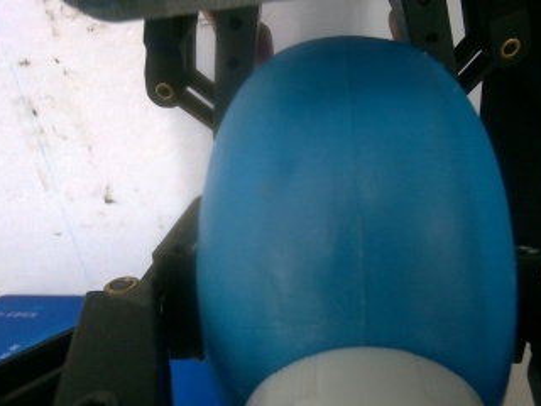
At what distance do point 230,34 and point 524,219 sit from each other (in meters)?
0.34

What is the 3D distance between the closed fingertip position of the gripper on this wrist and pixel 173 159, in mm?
175

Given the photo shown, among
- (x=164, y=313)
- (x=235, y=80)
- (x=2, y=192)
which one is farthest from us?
(x=2, y=192)

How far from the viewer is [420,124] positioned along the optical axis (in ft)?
0.21

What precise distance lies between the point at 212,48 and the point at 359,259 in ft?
0.67

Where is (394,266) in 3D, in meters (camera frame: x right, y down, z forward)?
(0.021, 0.011, 0.061)

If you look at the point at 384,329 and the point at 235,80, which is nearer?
the point at 384,329

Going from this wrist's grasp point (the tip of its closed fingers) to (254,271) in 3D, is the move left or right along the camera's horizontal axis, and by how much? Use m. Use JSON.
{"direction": "left", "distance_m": 0.020}

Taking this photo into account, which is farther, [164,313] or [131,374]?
[164,313]

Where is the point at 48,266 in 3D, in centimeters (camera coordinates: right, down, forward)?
(-18.4, 5.3, 31.6)

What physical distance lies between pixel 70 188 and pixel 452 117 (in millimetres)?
285

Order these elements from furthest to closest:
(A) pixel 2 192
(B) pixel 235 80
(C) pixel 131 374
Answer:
(A) pixel 2 192 > (B) pixel 235 80 > (C) pixel 131 374

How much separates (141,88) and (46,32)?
0.07 metres

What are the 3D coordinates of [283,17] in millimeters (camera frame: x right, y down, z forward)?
(8, -109, 215)

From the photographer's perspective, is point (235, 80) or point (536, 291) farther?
point (235, 80)

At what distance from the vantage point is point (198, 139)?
25.2cm

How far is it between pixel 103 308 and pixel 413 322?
5.5 centimetres

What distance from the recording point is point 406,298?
6.0 centimetres

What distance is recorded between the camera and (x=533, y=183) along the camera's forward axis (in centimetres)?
31.0

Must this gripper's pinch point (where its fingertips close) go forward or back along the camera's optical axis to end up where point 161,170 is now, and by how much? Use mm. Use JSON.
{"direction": "forward", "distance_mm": 152}

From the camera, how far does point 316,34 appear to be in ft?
0.70

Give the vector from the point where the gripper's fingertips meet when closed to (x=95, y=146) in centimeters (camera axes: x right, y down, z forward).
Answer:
(-14.0, -4.8, 15.4)

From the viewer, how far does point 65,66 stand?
0.25 metres

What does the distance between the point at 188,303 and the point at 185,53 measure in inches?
2.77

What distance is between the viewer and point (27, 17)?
241mm

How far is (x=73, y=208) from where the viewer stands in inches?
11.43

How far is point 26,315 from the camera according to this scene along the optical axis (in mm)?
302
